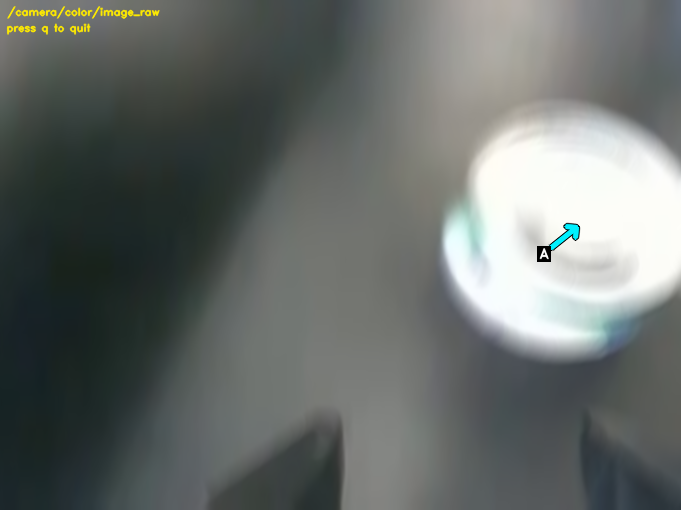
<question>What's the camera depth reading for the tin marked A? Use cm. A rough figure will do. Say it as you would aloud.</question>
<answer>Twenty-one centimetres.</answer>
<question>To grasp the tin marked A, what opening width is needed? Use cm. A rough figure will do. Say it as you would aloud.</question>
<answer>Nine centimetres.</answer>
